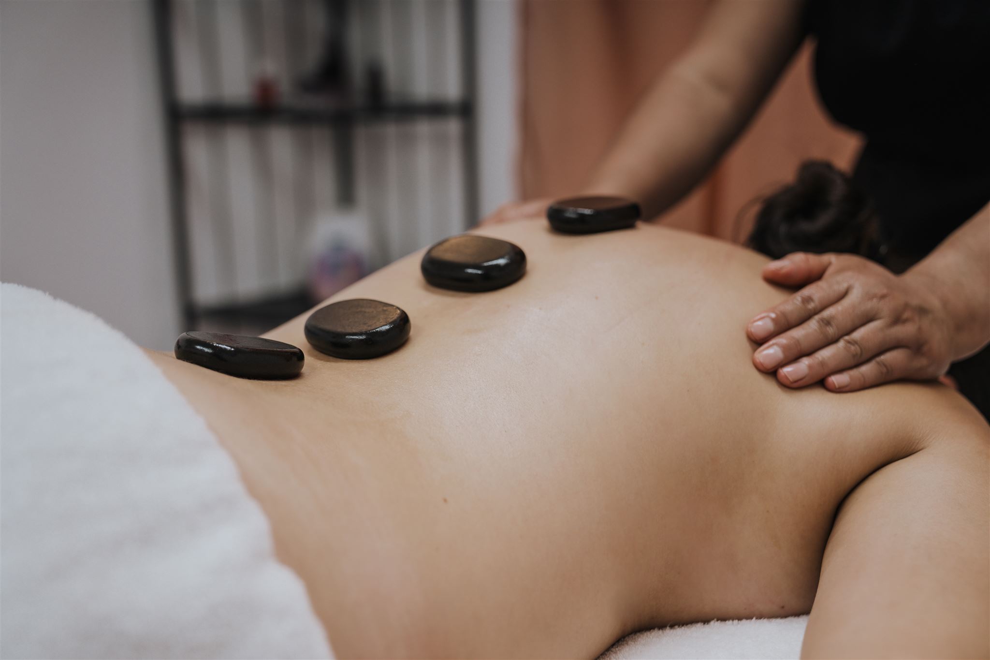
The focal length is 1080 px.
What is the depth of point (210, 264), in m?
1.869
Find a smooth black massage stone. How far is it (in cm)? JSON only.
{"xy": [240, 354], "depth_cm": 57.0}
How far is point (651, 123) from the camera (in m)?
1.099
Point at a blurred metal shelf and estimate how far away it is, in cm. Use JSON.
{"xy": [317, 112], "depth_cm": 175.5}
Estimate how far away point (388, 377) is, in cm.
61.1
